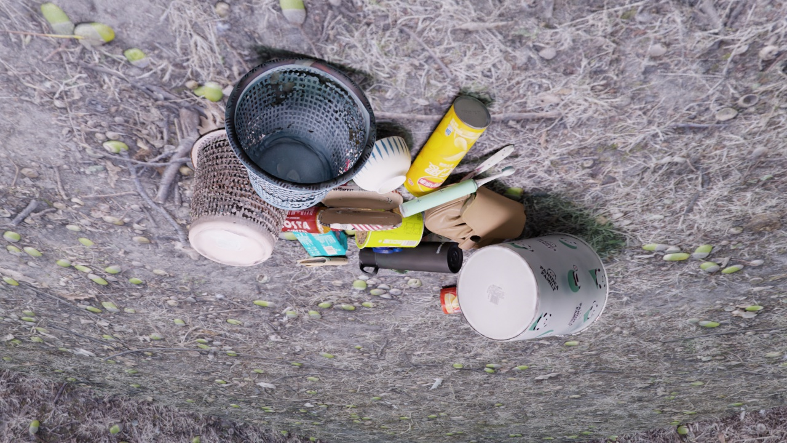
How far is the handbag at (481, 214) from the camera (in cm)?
114.1
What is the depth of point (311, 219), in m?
1.157
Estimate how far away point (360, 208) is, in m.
1.036
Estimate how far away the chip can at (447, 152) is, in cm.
99.6
